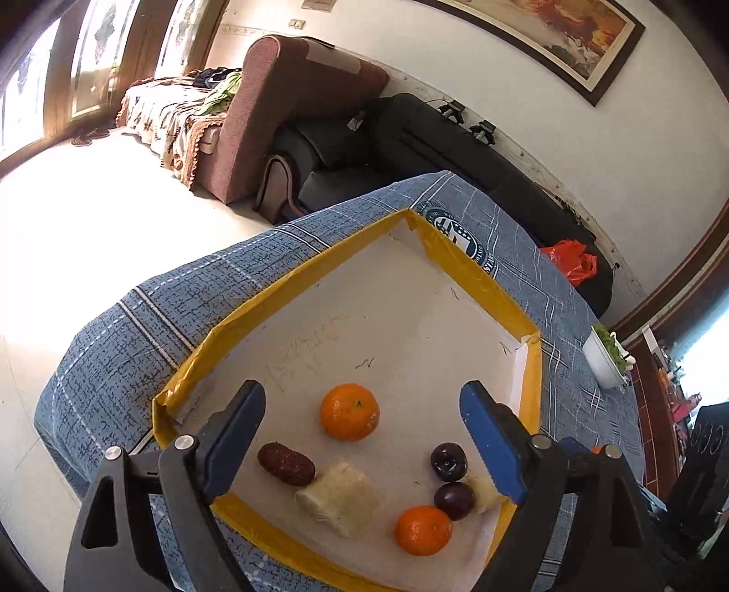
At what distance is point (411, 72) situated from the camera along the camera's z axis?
1336 mm

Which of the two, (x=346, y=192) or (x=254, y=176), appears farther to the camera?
(x=254, y=176)

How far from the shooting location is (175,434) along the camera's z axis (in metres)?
0.095

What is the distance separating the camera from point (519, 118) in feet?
3.993

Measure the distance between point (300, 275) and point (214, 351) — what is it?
75 millimetres

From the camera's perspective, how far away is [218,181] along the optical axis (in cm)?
120.8

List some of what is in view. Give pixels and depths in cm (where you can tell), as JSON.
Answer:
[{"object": "yellow-rimmed white tray", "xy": [292, 292]}, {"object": "brown armchair", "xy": [283, 114], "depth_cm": 103.7}, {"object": "red date", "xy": [286, 463], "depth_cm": 12.3}]

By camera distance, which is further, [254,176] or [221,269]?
[254,176]

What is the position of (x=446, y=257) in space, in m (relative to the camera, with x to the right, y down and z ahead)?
(0.099, -0.059, 0.322)

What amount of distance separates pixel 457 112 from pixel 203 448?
5.966 feet

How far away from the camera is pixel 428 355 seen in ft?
0.800

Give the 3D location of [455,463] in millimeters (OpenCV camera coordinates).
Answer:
(63, 107, 162)

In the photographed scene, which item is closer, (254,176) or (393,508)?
(393,508)

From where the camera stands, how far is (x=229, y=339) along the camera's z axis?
14.0 centimetres

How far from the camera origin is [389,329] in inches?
9.40

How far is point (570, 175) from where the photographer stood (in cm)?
124.0

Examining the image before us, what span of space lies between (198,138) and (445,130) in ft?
4.339

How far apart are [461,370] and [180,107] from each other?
6.086 feet
